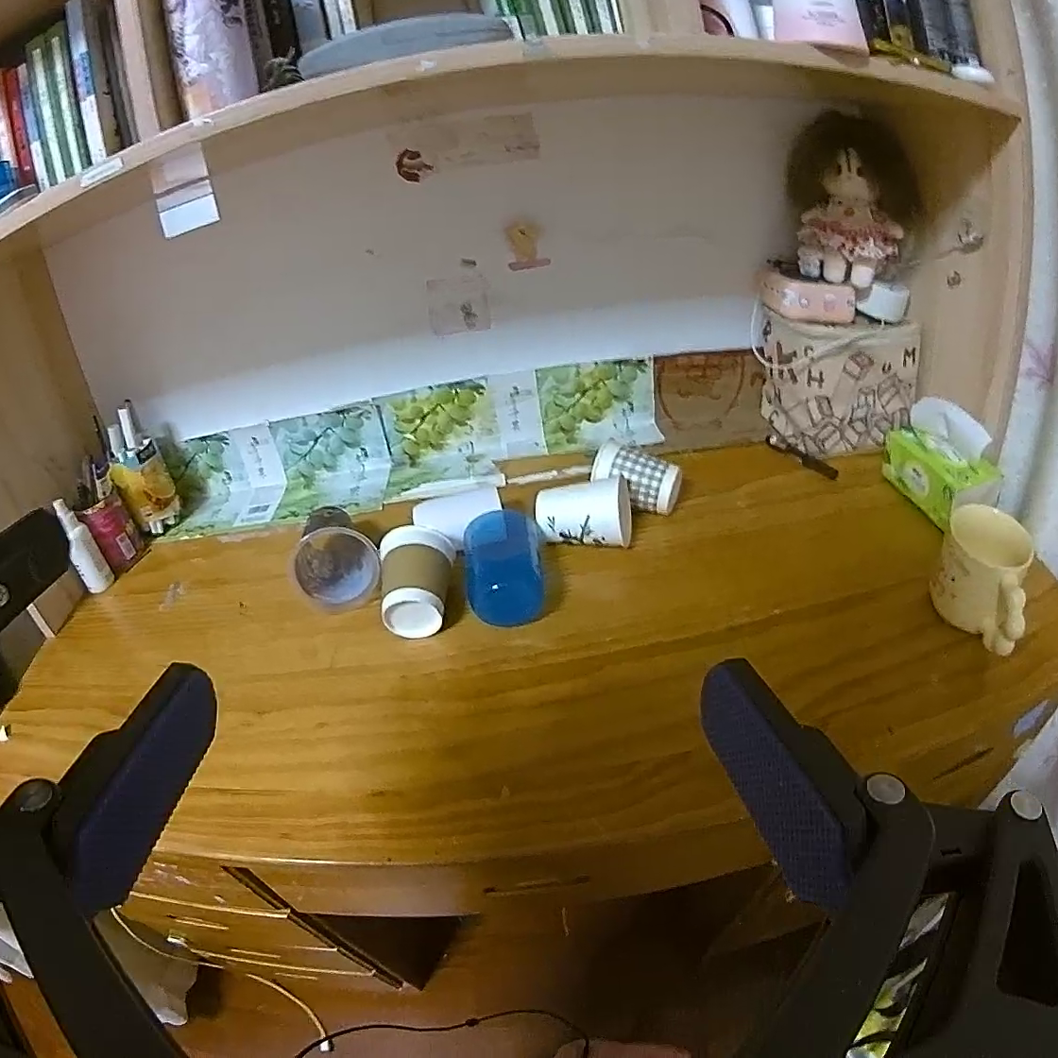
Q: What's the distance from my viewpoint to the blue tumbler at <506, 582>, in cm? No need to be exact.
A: 48 centimeters
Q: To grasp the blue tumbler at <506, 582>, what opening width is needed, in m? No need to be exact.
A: 0.07 meters
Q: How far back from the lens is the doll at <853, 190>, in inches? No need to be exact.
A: 19 inches
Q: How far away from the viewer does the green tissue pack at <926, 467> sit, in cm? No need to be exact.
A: 47 centimeters
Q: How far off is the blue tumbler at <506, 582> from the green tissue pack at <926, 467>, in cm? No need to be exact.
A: 46 centimeters
